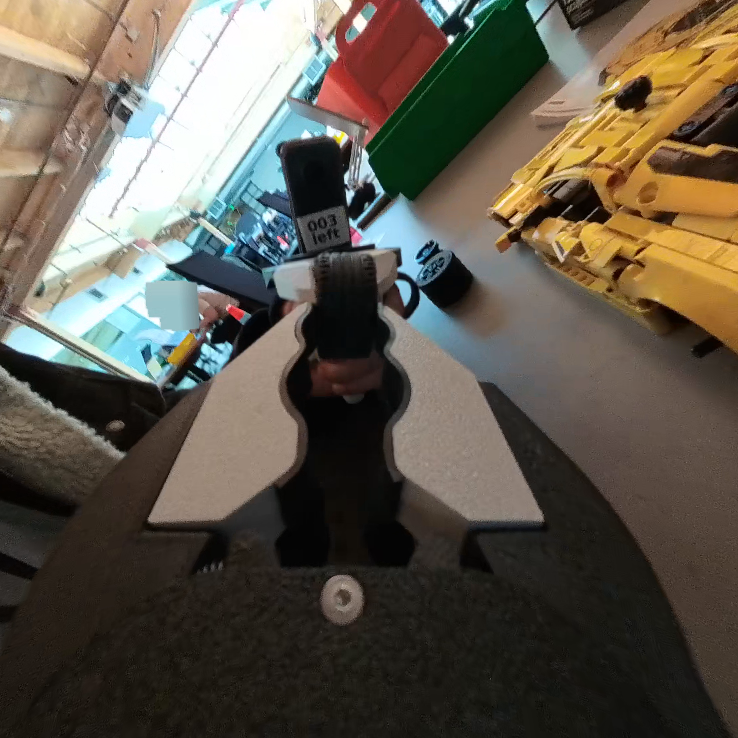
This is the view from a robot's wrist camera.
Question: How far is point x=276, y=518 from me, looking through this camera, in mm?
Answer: 71 mm from the camera.

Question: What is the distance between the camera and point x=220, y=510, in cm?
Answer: Looks like 6.5 cm.

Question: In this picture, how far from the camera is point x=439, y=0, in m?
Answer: Looks like 3.208 m.

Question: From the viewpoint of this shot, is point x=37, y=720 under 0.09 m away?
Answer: yes

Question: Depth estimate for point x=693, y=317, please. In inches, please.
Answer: About 5.0 in from the camera.

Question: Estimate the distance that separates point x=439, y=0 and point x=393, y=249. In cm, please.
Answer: About 452.8 cm, straight-line.

